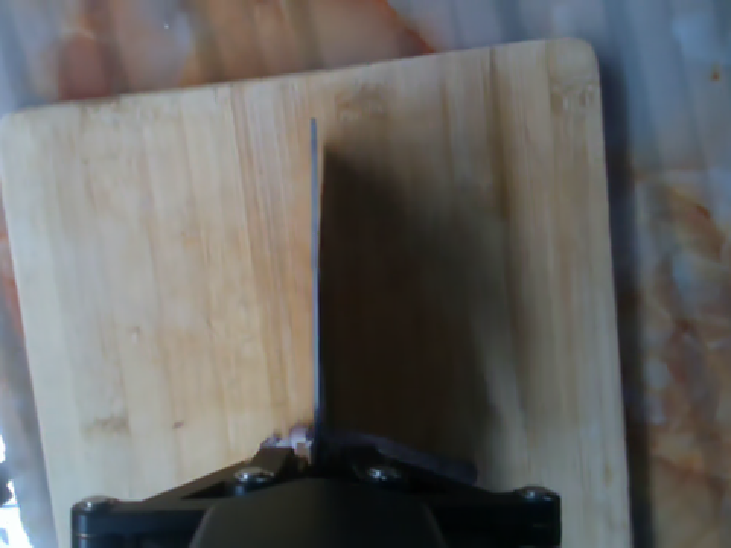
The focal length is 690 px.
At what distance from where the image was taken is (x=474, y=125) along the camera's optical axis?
26.2 cm

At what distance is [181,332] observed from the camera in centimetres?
27.3

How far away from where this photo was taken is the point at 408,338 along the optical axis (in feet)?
0.892

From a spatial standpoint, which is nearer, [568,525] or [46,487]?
[568,525]

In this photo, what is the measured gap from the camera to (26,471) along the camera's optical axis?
0.301m

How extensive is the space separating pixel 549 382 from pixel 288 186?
0.417 ft

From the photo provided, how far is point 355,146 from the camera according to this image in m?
0.263

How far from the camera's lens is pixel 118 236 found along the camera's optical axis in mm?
268

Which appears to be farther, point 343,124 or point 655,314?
point 655,314

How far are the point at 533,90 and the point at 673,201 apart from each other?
75mm

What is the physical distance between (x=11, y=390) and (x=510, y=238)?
223 mm

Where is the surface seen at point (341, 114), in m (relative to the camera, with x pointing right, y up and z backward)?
(-0.009, 0.061, -0.262)

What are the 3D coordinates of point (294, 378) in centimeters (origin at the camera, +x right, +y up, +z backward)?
(-2.8, -4.2, -27.4)

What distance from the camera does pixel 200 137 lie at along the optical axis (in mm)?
264

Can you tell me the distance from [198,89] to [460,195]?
10.9cm

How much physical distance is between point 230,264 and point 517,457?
13.7 centimetres

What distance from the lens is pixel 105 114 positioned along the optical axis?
26.3 centimetres

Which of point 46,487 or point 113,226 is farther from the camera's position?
point 46,487

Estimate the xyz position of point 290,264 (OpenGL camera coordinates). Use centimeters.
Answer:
(-3.0, 0.4, -26.9)

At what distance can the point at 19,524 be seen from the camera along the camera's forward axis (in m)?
0.304

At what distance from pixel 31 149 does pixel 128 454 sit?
128 mm
